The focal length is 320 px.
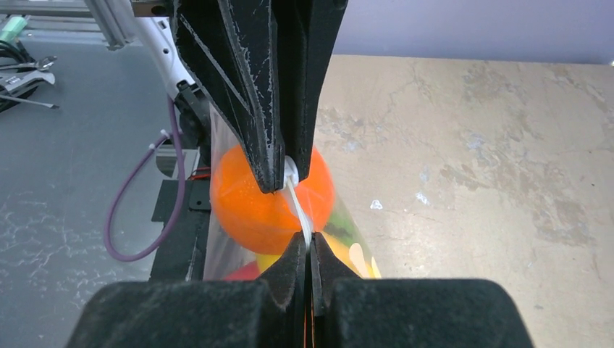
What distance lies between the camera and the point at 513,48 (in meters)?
0.648

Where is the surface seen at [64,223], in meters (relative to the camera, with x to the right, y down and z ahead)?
(-0.334, 0.061, 0.417)

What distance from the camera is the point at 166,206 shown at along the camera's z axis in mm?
432

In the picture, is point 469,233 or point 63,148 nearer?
point 469,233

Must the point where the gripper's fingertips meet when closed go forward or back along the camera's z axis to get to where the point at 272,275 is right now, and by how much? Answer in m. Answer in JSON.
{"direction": "back", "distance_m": 0.063}

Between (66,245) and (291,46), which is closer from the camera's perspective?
(291,46)

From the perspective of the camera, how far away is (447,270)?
1.330ft

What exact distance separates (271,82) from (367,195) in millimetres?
366

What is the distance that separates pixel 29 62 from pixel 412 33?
2.347 feet

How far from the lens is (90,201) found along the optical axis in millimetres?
435

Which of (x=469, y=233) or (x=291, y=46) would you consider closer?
(x=291, y=46)

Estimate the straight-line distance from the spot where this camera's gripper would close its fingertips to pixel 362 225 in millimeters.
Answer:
299

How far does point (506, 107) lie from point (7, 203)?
31.59 inches

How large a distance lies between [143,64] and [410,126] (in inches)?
19.89

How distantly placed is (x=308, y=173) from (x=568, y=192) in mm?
514

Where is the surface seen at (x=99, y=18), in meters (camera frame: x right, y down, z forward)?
(-0.393, -0.294, 0.573)

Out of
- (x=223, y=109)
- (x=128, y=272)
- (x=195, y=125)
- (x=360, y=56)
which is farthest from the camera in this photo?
(x=360, y=56)

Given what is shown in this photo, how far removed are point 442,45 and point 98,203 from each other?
0.676 metres

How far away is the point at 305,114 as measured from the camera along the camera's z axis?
0.126m

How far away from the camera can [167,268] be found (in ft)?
1.277

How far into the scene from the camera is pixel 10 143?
48.3 cm

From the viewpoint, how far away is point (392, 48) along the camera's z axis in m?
0.648

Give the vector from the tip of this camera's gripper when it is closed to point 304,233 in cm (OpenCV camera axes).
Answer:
(-0.1, -0.4, -2.3)

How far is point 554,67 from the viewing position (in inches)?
24.90

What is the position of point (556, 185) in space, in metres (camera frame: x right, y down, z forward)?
(0.377, 0.012, 0.481)

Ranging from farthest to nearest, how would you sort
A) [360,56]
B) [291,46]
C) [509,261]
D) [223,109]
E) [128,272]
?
[360,56], [509,261], [128,272], [223,109], [291,46]

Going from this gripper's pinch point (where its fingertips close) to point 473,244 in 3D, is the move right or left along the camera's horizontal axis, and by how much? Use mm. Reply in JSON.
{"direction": "right", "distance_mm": 221}
